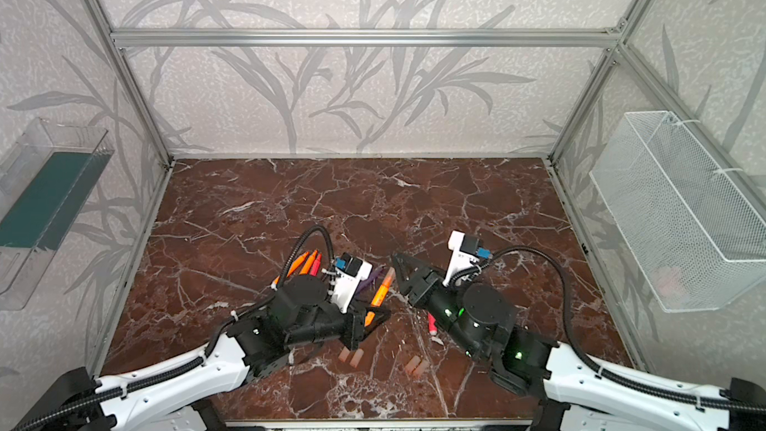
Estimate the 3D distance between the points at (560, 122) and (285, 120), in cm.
80.0
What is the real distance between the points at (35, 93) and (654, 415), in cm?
106.9
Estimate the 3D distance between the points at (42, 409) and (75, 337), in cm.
50.6
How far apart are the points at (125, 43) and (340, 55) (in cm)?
50.9
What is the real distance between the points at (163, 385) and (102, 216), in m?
0.631
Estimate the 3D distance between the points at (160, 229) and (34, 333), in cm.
36.6
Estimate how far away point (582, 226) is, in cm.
113.7
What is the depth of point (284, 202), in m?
1.132
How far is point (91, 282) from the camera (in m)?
0.927
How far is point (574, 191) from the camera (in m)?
1.205
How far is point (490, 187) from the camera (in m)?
1.172
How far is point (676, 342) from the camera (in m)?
0.848
